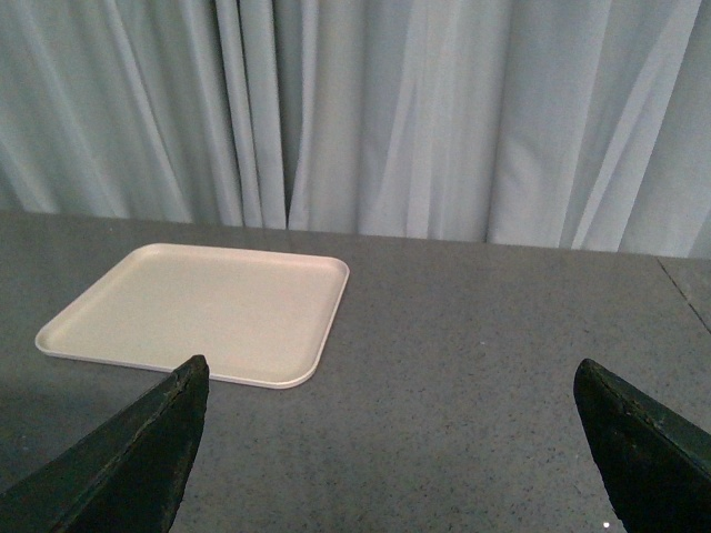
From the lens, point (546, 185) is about 0.564 meters away.
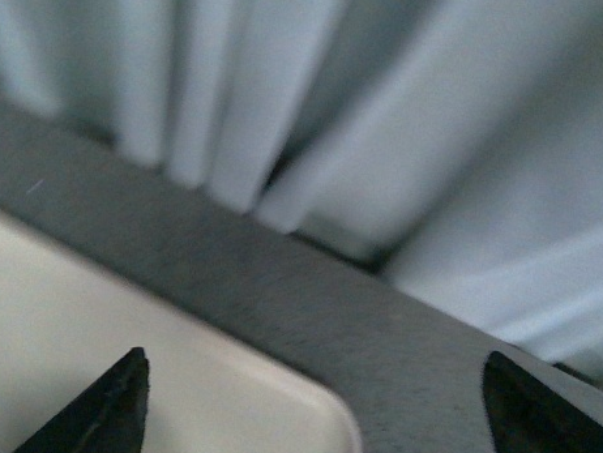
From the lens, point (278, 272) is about 0.355 meters away.
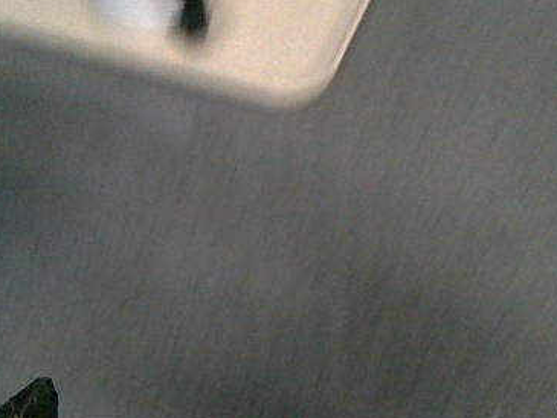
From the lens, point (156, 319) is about 0.312 meters away.
